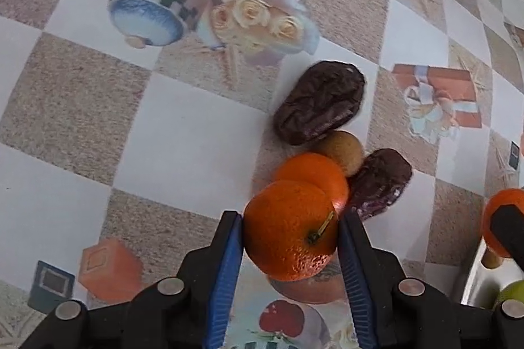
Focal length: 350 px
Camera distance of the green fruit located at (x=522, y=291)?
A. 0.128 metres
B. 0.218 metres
B
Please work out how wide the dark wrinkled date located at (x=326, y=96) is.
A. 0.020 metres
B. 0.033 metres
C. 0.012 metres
B
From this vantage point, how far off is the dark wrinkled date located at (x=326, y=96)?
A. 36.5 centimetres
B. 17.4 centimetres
B
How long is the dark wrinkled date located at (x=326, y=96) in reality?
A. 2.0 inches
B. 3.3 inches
A
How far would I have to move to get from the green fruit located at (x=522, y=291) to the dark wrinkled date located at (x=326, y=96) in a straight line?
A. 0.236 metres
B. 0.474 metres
A
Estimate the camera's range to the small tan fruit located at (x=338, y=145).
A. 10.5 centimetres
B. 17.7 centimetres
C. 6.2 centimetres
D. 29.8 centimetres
B
